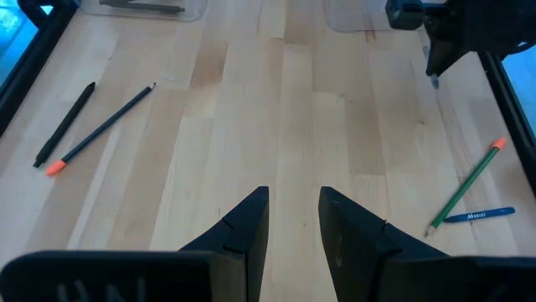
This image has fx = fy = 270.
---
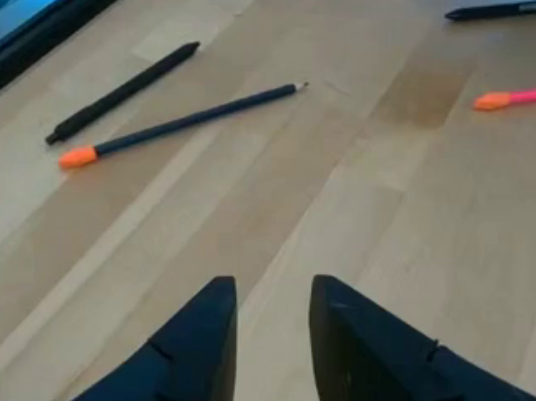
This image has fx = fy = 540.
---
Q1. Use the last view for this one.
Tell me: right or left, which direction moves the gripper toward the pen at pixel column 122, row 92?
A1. Left

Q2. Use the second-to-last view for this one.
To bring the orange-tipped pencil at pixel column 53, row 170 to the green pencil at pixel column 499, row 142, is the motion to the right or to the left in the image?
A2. Right

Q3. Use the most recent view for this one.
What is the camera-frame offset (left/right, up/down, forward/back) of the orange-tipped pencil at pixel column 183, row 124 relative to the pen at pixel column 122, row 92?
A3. Right 46 millimeters, down 26 millimeters and back 17 millimeters

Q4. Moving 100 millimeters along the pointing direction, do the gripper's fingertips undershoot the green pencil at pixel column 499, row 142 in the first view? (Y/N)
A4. Y

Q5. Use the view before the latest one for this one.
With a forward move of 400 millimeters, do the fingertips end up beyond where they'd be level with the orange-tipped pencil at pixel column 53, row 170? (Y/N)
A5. Y

